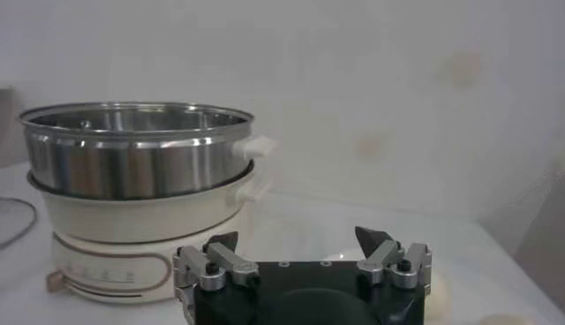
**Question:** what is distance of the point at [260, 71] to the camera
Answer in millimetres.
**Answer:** 675 mm.

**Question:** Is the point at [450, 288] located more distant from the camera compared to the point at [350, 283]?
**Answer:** Yes.

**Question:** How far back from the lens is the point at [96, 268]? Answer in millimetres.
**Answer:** 340 mm.

